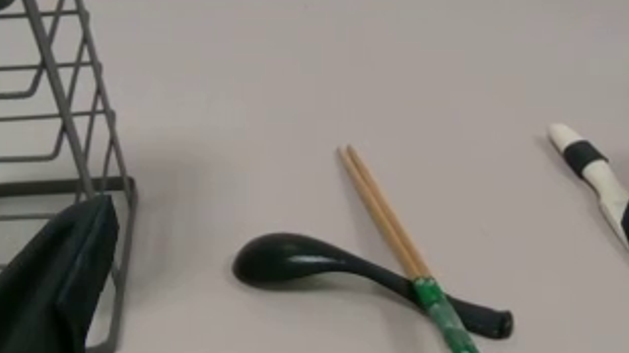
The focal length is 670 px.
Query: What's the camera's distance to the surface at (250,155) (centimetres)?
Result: 50.6 cm
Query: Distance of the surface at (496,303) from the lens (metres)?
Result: 0.382 m
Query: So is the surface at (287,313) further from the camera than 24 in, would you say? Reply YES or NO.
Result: NO
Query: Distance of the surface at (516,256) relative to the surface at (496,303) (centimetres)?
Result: 4.6 cm
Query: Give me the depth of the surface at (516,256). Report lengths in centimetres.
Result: 41.5 cm
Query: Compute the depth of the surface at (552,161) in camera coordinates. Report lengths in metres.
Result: 0.501 m
